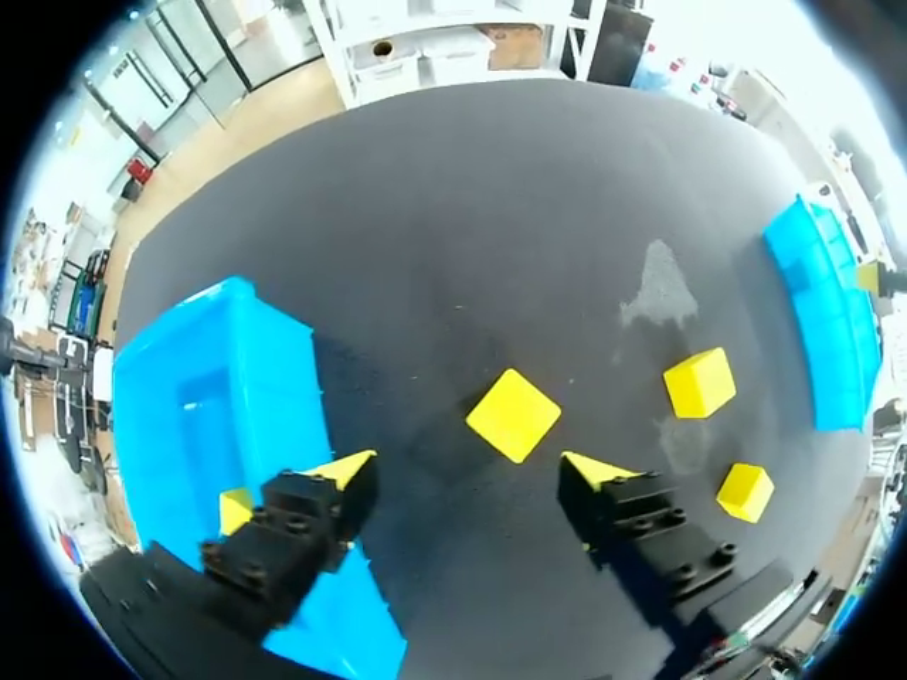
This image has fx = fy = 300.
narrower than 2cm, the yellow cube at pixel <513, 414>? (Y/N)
N
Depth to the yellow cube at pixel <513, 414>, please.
12.0cm
